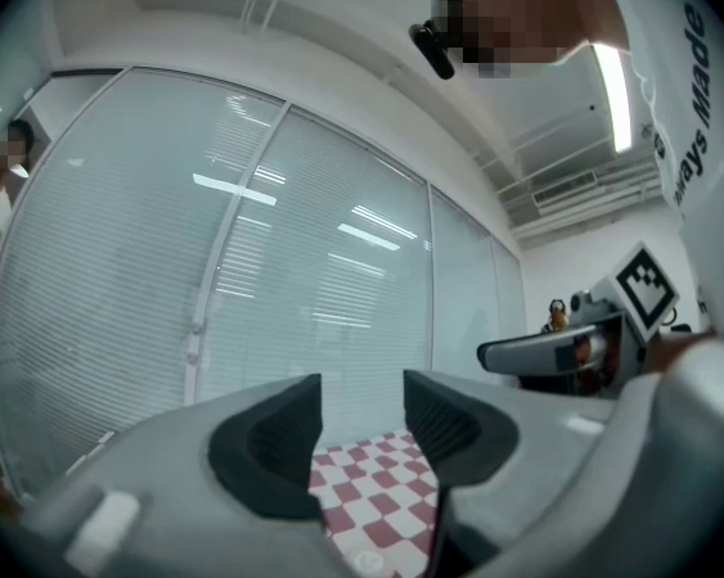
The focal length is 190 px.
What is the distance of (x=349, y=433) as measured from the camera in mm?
712

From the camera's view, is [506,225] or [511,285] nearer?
[511,285]

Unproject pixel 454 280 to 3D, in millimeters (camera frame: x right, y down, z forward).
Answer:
(644, -55, 1278)

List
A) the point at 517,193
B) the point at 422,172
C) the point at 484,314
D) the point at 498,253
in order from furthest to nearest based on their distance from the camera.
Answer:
the point at 517,193 > the point at 498,253 > the point at 484,314 > the point at 422,172

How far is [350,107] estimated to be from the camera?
991 millimetres

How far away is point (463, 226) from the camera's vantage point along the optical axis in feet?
4.954

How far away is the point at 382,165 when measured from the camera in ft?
3.579

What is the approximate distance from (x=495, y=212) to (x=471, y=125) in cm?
111.6

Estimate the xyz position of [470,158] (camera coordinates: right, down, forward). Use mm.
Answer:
(1393, -1655, 1997)

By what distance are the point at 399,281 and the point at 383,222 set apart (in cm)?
32.9

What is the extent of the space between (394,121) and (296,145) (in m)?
0.962

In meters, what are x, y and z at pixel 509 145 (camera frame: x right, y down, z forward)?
(1.754, -1.662, 1.613)

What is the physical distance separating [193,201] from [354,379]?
3.046ft

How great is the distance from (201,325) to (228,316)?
3.59 inches

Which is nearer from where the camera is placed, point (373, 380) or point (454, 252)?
point (373, 380)

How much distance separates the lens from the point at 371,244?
36.70 inches

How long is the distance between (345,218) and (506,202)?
9.742ft

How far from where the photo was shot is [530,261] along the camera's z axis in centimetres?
244.9

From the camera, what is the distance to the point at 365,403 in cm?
78.0

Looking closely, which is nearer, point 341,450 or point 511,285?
point 341,450

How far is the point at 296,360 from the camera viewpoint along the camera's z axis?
0.667 metres

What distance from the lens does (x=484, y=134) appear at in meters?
1.570

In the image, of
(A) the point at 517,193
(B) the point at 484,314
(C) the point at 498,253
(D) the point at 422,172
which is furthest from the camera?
(A) the point at 517,193
